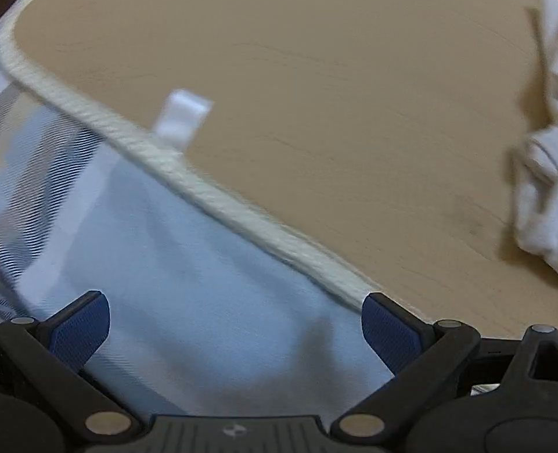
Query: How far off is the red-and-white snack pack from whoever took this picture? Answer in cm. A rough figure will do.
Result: I don't see the red-and-white snack pack anywhere in the frame.
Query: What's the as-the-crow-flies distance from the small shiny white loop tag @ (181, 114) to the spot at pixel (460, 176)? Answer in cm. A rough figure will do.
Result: 16 cm.
